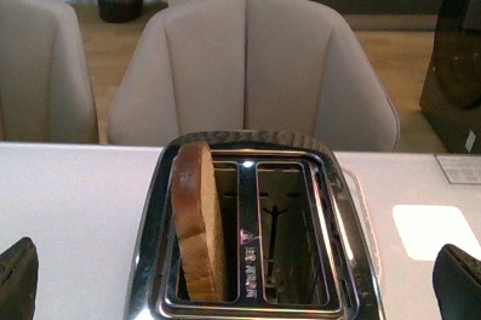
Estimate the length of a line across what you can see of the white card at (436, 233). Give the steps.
Physical size ≈ 9.2 cm
Edges: (399, 233), (473, 233)
Size in pixels = 473 − 399 = 74 px
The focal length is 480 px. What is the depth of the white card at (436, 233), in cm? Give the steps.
Depth = focal length × physical size / size in pixels = 480 × 9.2 / 74 = 59.7 cm
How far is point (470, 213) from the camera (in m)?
0.619
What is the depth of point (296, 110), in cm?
88.6
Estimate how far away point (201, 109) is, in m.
0.887
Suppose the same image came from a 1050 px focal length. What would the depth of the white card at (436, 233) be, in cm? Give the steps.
Depth = focal length × physical size / size in pixels = 1050 × 9.2 / 74 = 130.5 cm
